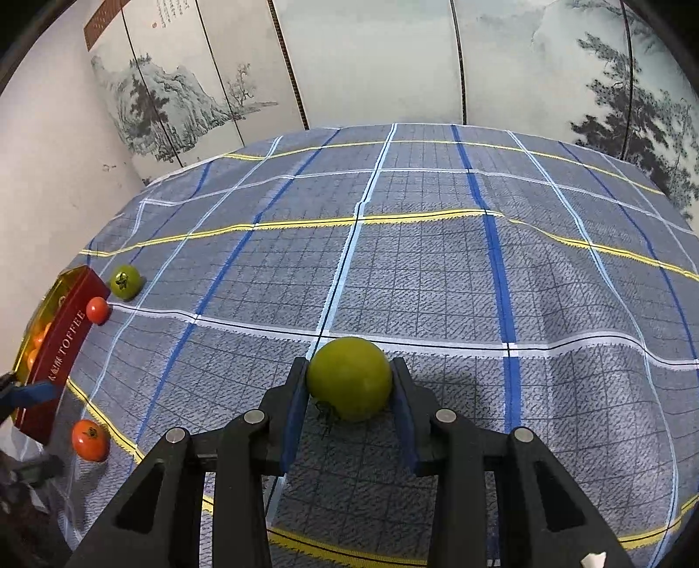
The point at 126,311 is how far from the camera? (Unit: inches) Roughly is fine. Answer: 8 in
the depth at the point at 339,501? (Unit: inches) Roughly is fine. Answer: 4 in
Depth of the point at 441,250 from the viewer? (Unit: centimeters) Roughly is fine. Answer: 17 cm
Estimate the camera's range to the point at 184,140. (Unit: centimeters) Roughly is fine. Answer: 106 cm
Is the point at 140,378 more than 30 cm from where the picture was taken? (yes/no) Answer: no
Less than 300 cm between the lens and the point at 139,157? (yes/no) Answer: yes
